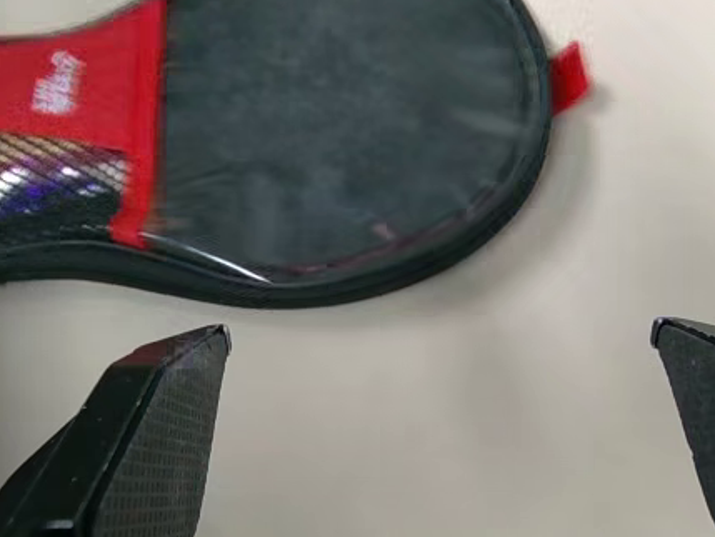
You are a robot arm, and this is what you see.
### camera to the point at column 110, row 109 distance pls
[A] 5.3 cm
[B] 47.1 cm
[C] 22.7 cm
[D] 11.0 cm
[C] 22.7 cm

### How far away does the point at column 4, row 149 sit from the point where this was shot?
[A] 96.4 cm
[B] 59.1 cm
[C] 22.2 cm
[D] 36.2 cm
[C] 22.2 cm

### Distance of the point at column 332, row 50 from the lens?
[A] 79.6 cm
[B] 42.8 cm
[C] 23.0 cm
[C] 23.0 cm

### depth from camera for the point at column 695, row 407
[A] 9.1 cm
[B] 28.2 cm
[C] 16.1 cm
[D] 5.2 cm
[A] 9.1 cm

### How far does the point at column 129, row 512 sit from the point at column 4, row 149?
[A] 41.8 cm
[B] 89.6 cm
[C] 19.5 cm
[C] 19.5 cm

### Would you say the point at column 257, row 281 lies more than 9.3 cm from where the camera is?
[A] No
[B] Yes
[B] Yes

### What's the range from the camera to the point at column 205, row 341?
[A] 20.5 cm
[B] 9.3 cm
[B] 9.3 cm

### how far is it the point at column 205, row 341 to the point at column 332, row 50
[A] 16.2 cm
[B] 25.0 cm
[A] 16.2 cm

